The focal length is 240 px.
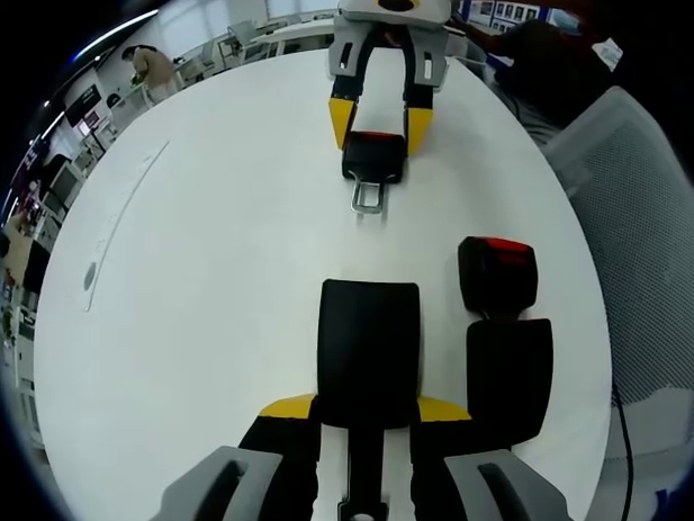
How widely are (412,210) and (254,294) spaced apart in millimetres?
129

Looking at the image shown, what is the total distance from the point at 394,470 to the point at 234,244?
7.58 inches

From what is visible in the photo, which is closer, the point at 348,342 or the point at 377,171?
the point at 348,342

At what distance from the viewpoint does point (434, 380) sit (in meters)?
0.121

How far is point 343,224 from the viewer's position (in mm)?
172

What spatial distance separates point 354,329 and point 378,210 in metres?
0.096

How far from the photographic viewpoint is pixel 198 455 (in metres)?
0.102

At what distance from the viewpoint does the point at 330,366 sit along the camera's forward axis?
99 millimetres

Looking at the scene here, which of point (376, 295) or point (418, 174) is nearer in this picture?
point (376, 295)

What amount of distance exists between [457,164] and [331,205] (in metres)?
0.127

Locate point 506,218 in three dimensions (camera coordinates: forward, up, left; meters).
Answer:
(0.169, 0.039, -0.135)

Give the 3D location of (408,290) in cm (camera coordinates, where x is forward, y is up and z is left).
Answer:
(11.0, -1.4, -2.9)

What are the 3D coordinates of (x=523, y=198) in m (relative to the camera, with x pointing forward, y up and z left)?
(0.179, 0.064, -0.168)

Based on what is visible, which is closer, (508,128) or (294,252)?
(294,252)

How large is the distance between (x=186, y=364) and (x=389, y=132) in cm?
27.7

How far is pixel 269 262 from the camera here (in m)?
0.162

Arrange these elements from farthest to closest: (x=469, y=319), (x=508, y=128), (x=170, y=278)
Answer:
1. (x=508, y=128)
2. (x=170, y=278)
3. (x=469, y=319)

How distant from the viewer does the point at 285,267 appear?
0.160m

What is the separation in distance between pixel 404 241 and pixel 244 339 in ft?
0.416

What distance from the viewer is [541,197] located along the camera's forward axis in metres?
0.180

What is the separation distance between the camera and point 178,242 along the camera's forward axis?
18.0cm

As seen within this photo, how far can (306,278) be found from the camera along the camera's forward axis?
0.510 feet

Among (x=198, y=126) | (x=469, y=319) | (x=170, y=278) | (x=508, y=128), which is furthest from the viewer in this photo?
(x=198, y=126)
